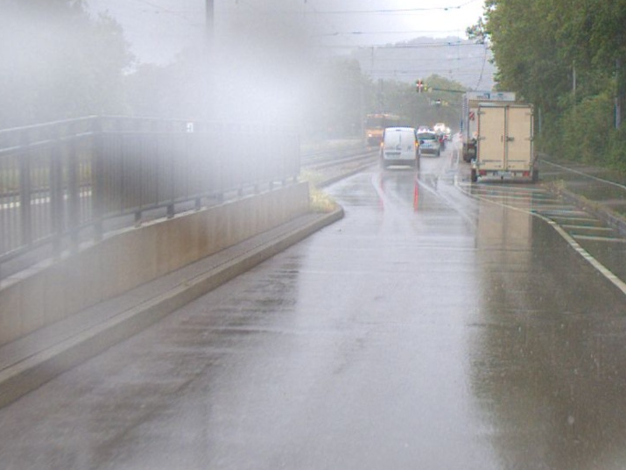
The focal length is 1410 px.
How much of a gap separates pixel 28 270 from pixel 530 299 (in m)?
38.2

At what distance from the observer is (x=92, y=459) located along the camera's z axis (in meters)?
6.89

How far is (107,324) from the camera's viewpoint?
34.9 feet

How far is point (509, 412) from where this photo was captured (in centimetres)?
785

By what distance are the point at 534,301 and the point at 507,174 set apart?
4.19m

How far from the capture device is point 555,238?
3908cm

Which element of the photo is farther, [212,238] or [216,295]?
[212,238]

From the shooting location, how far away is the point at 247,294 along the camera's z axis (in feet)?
45.4

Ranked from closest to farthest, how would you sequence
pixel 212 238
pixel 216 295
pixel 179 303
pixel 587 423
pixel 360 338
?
pixel 587 423 → pixel 360 338 → pixel 179 303 → pixel 216 295 → pixel 212 238

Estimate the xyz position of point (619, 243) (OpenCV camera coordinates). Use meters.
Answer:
(8.54, 0.25, 38.88)

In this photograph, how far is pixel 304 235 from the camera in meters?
21.0

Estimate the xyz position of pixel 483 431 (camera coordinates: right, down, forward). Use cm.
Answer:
(89, 97, 735)

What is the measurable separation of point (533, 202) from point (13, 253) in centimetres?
3846

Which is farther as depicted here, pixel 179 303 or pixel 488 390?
pixel 179 303

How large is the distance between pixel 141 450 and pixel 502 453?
1739 mm

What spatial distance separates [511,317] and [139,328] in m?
37.4

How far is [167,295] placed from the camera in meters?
12.4

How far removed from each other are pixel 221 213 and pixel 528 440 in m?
10.1

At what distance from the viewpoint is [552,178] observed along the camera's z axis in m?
46.3

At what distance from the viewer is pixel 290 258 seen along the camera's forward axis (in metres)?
17.5

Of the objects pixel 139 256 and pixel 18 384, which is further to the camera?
pixel 139 256

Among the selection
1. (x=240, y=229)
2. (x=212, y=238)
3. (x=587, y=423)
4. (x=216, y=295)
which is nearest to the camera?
(x=587, y=423)

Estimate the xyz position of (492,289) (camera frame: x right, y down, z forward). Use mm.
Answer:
(6080, 1773, 47841)
